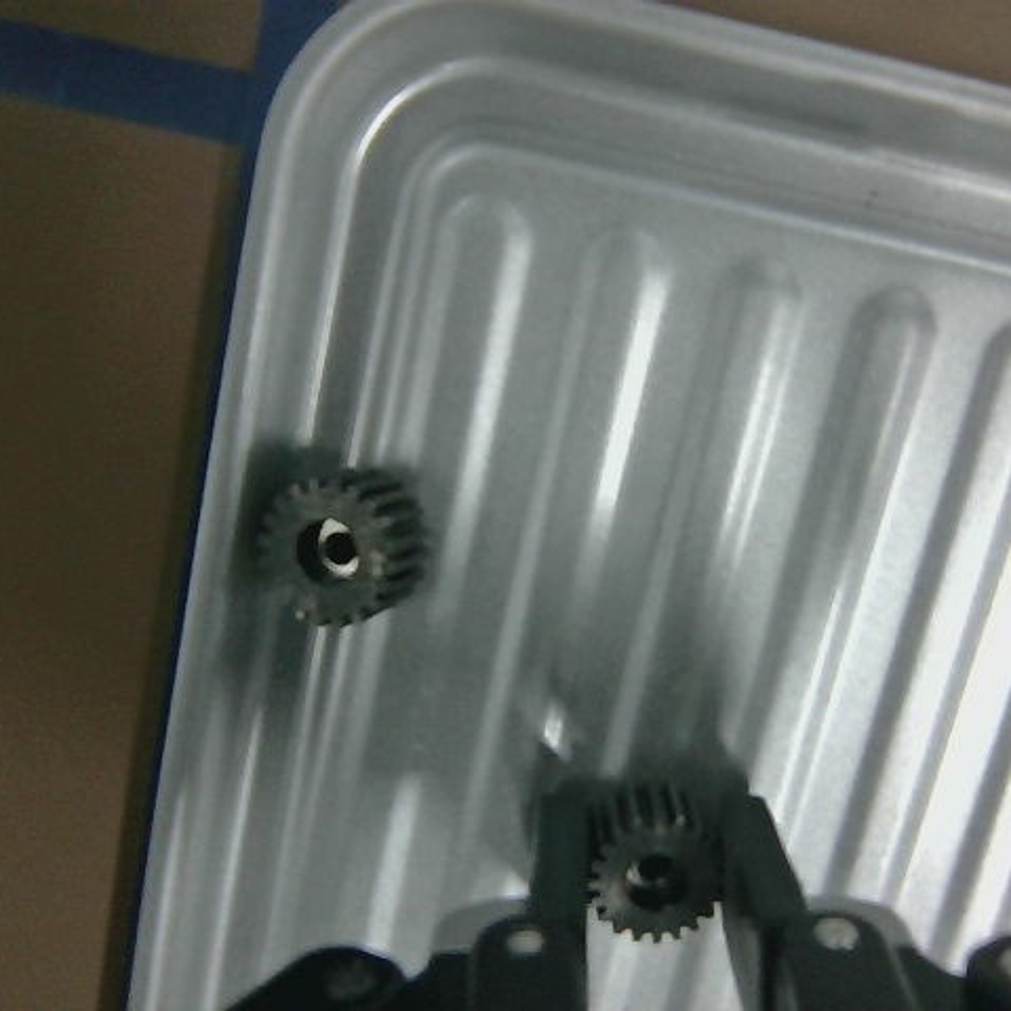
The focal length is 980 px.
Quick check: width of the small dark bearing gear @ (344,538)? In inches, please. Roughly 0.9 in
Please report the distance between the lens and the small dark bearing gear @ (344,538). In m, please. Roughly 0.140 m
